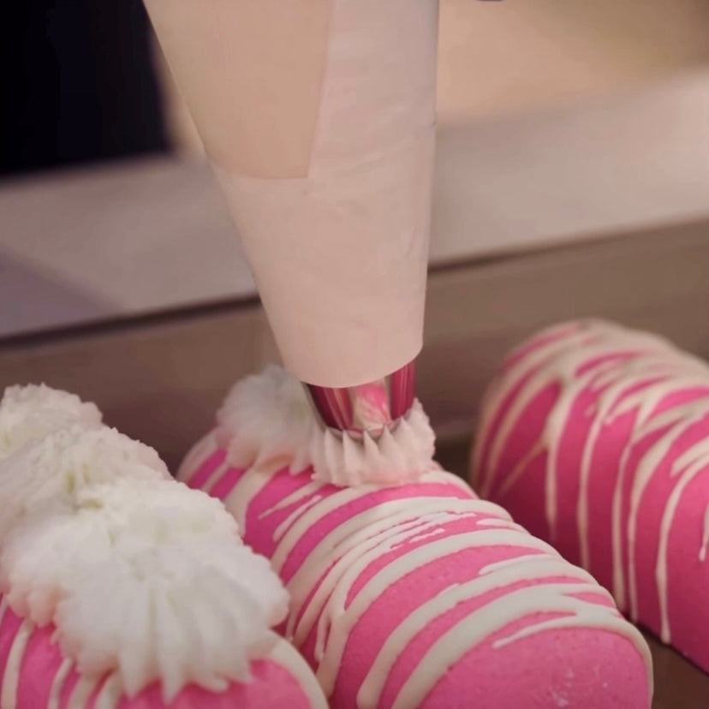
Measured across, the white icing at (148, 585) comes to 4 cm.
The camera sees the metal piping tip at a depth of 35 cm.
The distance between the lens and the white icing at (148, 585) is 31 cm.
